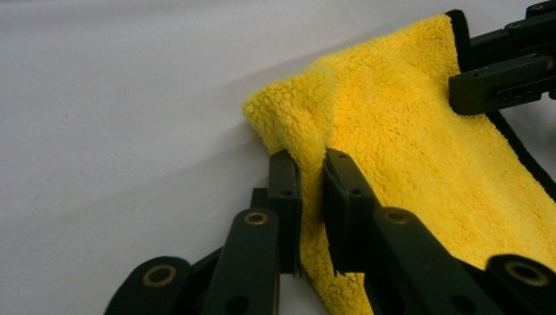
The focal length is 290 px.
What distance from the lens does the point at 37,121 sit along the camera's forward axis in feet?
0.30

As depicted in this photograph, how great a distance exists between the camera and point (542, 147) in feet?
0.68

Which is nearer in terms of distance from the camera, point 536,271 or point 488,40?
point 536,271

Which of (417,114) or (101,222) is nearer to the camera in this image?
(101,222)

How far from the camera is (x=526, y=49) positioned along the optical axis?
0.15 metres

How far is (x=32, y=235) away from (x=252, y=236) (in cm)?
6.6

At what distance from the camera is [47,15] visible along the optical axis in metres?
0.11

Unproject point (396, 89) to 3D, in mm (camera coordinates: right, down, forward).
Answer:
(60, -34, 144)

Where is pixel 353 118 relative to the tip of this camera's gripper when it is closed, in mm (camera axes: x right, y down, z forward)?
(23, -25, 12)

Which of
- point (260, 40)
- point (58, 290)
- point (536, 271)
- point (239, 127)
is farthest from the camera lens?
point (260, 40)

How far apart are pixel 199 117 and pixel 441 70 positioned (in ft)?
0.42

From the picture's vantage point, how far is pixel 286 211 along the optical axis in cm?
7.6

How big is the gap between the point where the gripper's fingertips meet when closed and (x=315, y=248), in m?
0.03

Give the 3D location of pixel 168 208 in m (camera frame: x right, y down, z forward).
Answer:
(-0.037, 0.017, 0.096)

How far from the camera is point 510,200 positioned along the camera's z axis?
5.96 inches

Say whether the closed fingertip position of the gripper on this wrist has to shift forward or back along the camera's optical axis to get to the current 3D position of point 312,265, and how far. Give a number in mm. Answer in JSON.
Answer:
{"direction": "back", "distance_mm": 23}

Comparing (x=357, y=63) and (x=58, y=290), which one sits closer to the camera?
(x=58, y=290)

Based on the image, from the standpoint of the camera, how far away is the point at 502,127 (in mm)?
175

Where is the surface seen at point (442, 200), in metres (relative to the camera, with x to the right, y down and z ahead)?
(0.074, 0.019, 0.127)

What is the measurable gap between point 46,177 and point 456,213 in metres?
0.16

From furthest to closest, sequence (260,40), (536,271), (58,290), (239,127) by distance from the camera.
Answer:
(260,40) > (239,127) > (58,290) > (536,271)

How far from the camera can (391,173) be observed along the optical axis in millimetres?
119

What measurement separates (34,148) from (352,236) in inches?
3.90

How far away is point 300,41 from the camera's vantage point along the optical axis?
15.2 cm

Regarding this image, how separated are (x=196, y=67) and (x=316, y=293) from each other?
10.0 cm

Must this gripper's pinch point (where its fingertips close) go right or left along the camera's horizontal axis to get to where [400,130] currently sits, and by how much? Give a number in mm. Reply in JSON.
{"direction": "right", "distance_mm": 48}

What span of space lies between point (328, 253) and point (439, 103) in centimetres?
11.0
